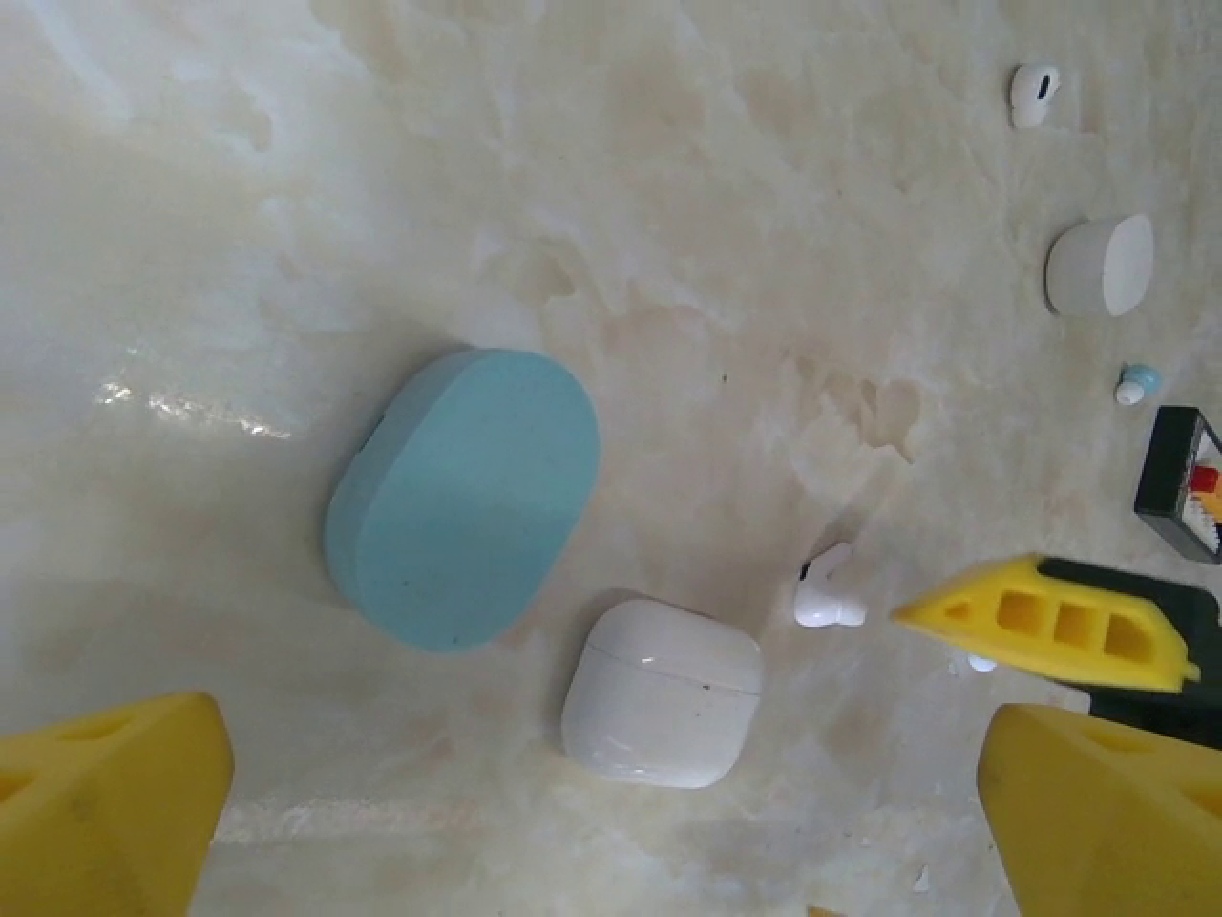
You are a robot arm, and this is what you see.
(1) Counting items across the picture from one side, which side, left or right, should you count from for the pale blue earbud at pixel (1138, 384) to be counted before the white earbud at pixel (825, 593)?
Solution: right
(2) With image x growing to the right, if the target is the white earbud at pixel (825, 593) and the gripper is at the pale blue earbud at pixel (1138, 384), is the error (target x minus gripper x) positive or negative?
Solution: negative
